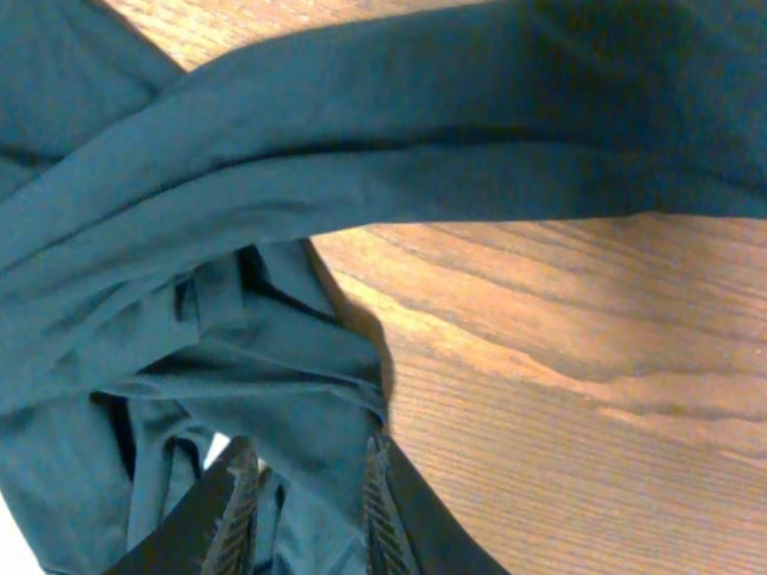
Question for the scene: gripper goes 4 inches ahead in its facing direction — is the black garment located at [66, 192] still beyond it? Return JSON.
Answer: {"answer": true}
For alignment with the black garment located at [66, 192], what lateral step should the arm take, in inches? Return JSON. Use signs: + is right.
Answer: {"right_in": -4.7}
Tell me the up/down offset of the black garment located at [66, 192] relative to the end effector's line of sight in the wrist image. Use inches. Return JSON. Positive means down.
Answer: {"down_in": -0.3}
